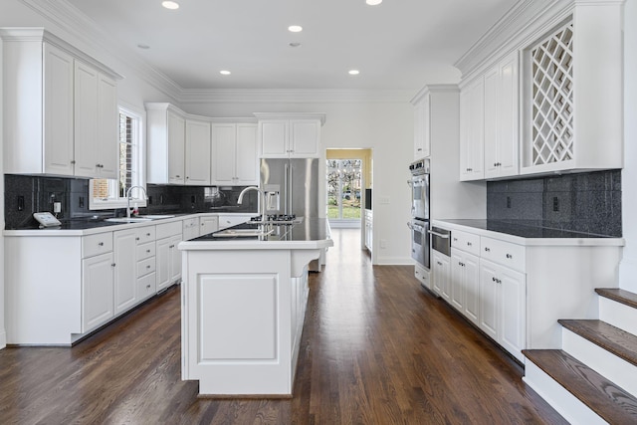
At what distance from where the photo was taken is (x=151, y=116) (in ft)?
18.3

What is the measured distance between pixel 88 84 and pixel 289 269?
2707mm

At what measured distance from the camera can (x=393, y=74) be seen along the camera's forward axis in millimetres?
5922

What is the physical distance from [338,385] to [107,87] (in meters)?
3.48

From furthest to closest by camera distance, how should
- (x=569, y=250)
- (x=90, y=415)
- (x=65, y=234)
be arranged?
(x=65, y=234) > (x=569, y=250) > (x=90, y=415)

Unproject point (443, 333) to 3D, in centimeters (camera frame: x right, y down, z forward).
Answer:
(106, 103, 337)

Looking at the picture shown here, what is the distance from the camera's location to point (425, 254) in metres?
4.79

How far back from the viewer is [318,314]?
3.94 meters

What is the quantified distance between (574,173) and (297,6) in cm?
283

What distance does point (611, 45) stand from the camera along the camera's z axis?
8.34 ft

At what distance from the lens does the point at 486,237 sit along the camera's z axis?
3.14 m

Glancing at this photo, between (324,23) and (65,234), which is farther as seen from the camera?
(324,23)

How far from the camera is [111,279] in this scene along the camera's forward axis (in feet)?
11.4

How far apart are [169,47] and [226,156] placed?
6.68 feet

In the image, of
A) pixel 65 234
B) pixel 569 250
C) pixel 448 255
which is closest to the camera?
pixel 569 250

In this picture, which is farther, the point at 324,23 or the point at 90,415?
the point at 324,23

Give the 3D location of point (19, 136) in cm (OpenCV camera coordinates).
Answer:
(-228, -58, 302)

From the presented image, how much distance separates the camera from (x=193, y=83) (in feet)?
21.0

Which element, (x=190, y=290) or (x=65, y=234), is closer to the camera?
(x=190, y=290)

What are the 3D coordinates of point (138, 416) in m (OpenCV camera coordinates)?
(-0.93, 1.06, 2.06)

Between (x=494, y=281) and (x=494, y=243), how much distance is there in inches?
11.1

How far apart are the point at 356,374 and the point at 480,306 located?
4.23 feet

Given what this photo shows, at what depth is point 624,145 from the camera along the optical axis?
254 centimetres
